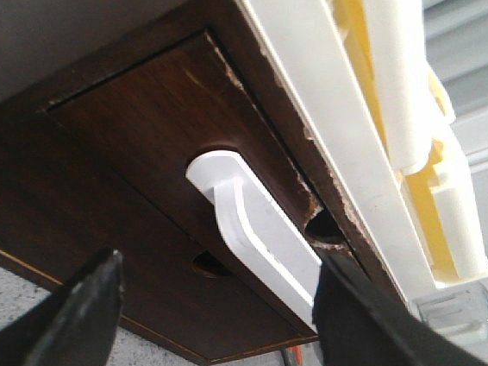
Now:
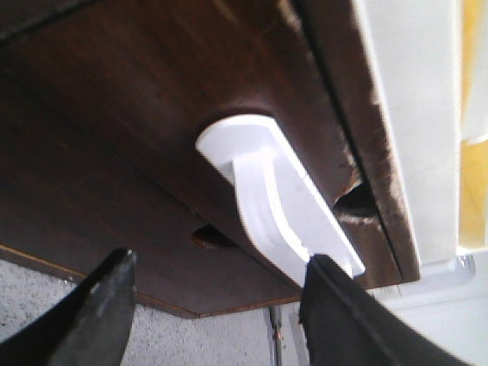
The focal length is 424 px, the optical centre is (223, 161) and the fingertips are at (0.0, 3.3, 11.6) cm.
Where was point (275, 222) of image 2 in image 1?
[242, 227]
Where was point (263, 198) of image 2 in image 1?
[233, 210]
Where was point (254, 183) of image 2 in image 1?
[228, 200]
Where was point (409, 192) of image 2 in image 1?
[367, 219]
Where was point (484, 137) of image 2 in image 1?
[414, 168]
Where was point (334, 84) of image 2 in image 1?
[276, 126]
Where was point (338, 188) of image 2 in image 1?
[304, 214]
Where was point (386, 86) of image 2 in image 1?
[318, 127]
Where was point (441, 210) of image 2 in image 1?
[403, 238]
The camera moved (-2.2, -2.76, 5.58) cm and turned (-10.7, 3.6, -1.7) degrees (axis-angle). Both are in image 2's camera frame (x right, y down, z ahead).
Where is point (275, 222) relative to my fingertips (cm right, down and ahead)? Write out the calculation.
Same point in image 1: (242, 227)
Lens distortion: small
Corrected for the turn = (242, 227) rotated by (10.7, -3.6, 1.7) degrees = (214, 147)
Shift in y = 147 − 222 = -75 px
Pixels from centre = 147 − 161 = -14 px
Depth = (focal length × move down − pixels from centre × move ahead) / shift = (424 × (-2.76) − (-14) × 5.58) / (-75) = (-1170.24 − (-78.12)) / (-75) = -1092.12 / (-75) = 14.6 cm
Right of the camera = (x − centre x) × depth / focal length = (275 − 223) × 14.6 / 424 = 1.8 cm
Down from the camera = (y − centre y) × depth / focal length = (222 − 161) × 14.6 / 424 = 2.1 cm
Offset = (right, down, depth) − fingertips = (1.8, 2.1, 14.6) − (0.0, 3.3, 11.6) = (1.8, -1.2, 3.0) cm
Between the fingers? no
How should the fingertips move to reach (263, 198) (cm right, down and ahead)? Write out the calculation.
Same point in image 1: (233, 210)
Lens distortion: small
Corrected for the turn = (233, 210) rotated by (10.7, -3.6, 1.7) degrees = (206, 130)
Shift in y = 130 − 198 = -68 px
Pixels from centre = 130 − 161 = -31 px
Depth = (focal length × move down − pixels from centre × move ahead) / shift = (424 × (-2.76) − (-31) × 5.58) / (-68) = (-1170.24 − (-172.98)) / (-68) = -997.26 / (-68) = 14.7 cm
Right of the camera = (x − centre x) × depth / focal length = (263 − 223) × 14.7 / 424 = 1.4 cm
Down from the camera = (y − centre y) × depth / focal length = (198 − 161) × 14.7 / 424 = 1.3 cm
Offset = (right, down, depth) − fingertips = (1.4, 1.3, 14.7) − (0.0, 3.3, 11.6) = (1.4, -2.0, 3.1) cm
Between the fingers? no
